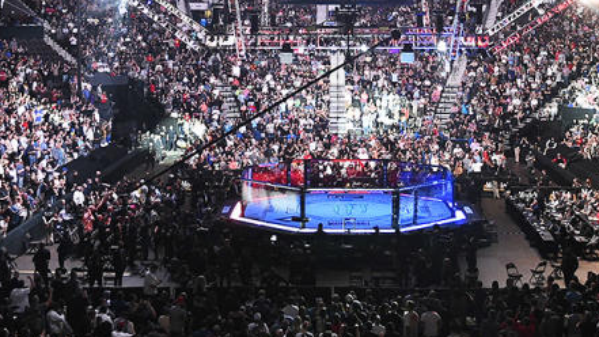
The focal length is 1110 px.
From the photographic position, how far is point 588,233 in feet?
73.4

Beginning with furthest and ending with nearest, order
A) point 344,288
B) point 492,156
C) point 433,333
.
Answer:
point 492,156, point 344,288, point 433,333

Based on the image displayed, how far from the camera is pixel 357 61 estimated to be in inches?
1476

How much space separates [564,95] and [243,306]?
22188 millimetres

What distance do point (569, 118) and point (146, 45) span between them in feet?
48.4

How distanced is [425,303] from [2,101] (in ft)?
57.9

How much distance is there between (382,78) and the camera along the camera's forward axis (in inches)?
1429

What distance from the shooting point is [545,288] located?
57.5 feet

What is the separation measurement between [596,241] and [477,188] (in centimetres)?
460

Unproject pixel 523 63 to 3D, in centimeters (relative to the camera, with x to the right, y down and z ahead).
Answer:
(756, -355, 3695)

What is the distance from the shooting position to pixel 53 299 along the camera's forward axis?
1554 centimetres

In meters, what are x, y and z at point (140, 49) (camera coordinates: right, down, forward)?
(-5.42, -4.07, 38.09)

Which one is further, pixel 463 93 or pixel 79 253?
pixel 463 93

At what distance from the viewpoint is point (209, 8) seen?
37.7 meters

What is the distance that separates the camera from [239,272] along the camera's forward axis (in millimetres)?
18983

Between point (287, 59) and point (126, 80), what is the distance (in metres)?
5.18

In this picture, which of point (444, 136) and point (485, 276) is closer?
point (485, 276)

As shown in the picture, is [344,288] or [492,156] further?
[492,156]

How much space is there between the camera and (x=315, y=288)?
59.0 feet

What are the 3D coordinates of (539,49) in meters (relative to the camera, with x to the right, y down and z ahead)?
(8.35, -4.12, 38.01)

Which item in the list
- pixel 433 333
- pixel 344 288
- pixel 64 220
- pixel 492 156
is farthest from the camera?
pixel 492 156

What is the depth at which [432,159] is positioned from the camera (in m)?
28.3

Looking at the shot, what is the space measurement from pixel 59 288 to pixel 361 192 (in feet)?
29.0
